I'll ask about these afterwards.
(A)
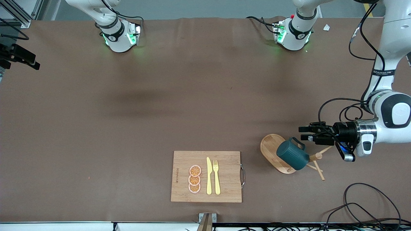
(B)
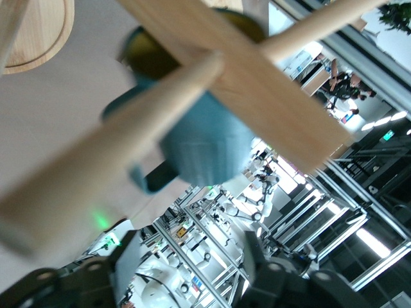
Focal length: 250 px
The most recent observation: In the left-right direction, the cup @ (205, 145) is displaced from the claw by 9mm right.
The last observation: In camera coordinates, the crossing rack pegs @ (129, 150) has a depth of 84mm.
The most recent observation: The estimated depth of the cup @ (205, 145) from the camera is 147mm.
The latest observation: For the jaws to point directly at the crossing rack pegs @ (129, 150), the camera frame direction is up.
